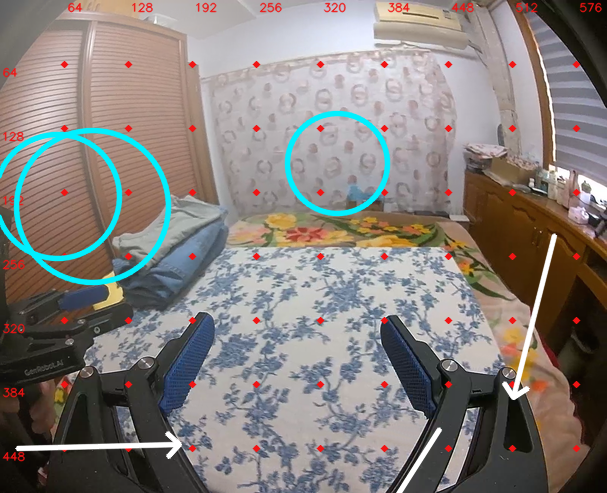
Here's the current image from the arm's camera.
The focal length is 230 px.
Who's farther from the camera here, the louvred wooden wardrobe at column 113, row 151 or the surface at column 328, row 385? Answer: the louvred wooden wardrobe at column 113, row 151
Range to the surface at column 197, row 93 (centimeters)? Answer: 170.6 centimeters
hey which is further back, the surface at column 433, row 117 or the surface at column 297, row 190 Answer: the surface at column 297, row 190
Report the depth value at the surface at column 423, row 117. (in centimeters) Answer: 155.3 centimeters
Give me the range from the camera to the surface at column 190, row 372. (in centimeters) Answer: 8.3 centimeters
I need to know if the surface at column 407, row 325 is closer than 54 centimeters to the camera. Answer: yes
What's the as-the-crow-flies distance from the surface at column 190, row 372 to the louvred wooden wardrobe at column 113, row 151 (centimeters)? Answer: 106.7 centimeters
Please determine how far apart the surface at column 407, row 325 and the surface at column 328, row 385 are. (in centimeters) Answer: 13.5 centimeters
